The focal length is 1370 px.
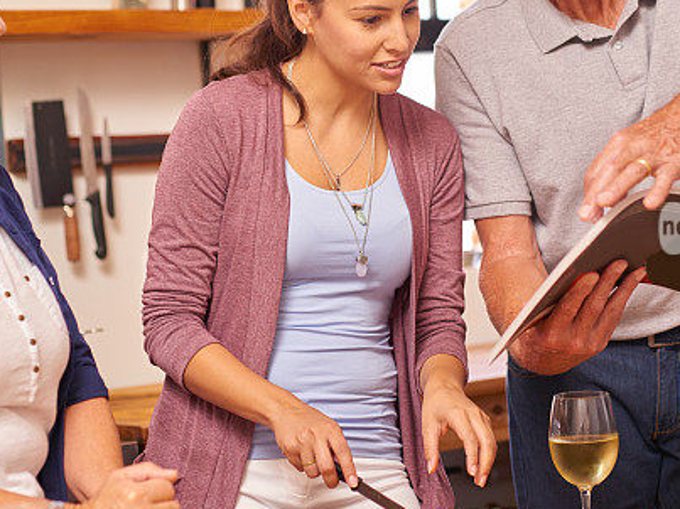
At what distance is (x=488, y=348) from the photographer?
11.4 feet

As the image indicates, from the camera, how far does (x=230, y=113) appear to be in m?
1.83

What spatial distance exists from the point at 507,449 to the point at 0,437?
2.14 meters

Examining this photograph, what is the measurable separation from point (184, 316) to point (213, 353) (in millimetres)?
92

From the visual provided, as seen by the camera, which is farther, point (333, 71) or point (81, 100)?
point (81, 100)

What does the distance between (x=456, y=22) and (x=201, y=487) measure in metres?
0.83

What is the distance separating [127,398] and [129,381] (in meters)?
0.11

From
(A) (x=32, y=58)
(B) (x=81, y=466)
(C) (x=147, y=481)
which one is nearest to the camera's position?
(C) (x=147, y=481)

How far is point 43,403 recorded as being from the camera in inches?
59.8

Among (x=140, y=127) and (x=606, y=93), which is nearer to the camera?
(x=606, y=93)

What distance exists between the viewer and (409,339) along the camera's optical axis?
1884mm

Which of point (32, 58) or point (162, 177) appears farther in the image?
point (32, 58)

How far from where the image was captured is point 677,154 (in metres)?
1.46

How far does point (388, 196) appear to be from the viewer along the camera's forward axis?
1865 mm

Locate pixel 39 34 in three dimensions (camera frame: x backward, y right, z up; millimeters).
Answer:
(-2773, -608, 446)

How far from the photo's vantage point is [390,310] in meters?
1.90

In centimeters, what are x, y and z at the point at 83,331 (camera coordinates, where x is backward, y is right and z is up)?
(-298, -56, -17)

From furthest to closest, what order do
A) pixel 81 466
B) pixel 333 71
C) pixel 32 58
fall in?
pixel 32 58
pixel 333 71
pixel 81 466

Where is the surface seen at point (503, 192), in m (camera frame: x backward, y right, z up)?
(-1.97, 0.24, 0.09)

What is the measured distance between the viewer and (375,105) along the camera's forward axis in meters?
1.95

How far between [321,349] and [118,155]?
1342mm

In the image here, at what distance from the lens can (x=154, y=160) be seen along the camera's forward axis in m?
3.07

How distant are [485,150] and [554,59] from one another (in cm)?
17
